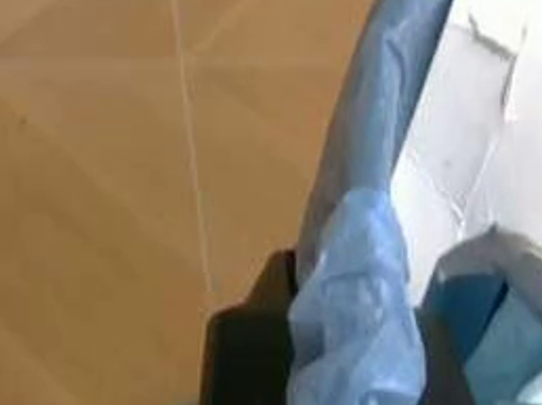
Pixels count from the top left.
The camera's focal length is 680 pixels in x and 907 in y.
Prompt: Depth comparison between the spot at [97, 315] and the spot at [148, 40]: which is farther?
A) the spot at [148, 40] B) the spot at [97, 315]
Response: A

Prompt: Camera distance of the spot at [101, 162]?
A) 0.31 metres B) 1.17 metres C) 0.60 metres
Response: C

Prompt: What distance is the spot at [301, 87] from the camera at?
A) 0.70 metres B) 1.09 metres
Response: A

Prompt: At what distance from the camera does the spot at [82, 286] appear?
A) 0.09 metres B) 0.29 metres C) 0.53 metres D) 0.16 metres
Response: C

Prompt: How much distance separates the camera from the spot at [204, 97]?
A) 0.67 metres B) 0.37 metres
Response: A

